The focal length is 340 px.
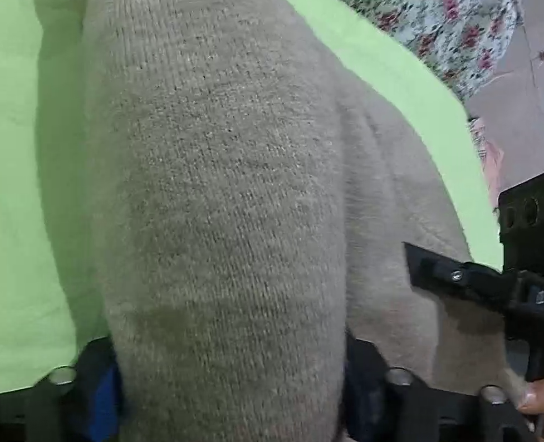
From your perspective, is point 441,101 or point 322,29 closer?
point 322,29

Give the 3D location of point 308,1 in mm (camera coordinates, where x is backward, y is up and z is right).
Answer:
(-295, 218, 42)

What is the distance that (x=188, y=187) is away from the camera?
0.264 ft

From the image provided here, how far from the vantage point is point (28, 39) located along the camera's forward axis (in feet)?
0.323

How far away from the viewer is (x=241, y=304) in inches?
3.03

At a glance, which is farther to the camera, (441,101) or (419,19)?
(441,101)

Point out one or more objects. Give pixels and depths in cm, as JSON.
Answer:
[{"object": "beige knitted garment", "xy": [216, 181], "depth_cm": 8.1}]

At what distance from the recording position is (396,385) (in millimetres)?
76

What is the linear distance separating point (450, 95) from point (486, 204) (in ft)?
0.836

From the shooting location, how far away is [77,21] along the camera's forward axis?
11.7cm

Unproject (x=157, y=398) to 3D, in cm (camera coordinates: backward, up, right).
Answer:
(-7.5, -4.5, -2.8)

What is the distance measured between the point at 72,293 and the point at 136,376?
0.125ft

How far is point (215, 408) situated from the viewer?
72 millimetres

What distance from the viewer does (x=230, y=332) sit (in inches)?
2.98

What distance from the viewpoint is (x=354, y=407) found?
7.9 centimetres

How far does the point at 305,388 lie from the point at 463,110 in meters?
0.771

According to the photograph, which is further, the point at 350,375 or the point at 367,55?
the point at 367,55
